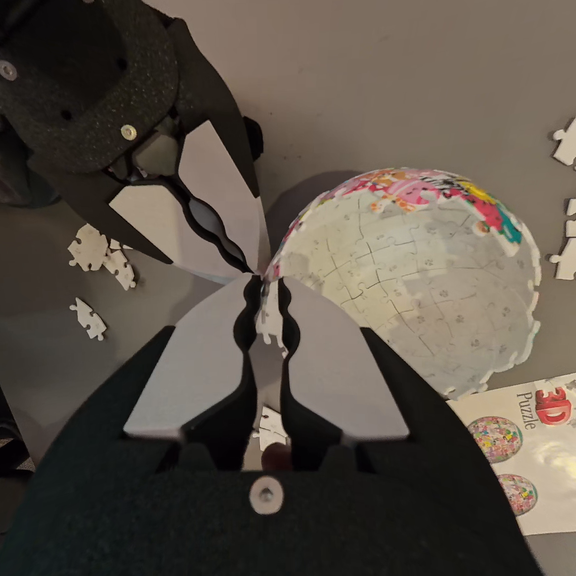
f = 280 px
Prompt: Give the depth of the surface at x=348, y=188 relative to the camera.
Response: 12.7 centimetres

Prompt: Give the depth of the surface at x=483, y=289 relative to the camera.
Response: 11.8 centimetres

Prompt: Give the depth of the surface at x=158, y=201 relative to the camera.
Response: 13.6 centimetres

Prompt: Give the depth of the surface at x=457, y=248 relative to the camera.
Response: 11.3 centimetres

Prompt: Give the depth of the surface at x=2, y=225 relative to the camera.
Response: 26.1 centimetres

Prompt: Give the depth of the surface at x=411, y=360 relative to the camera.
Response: 14.0 centimetres

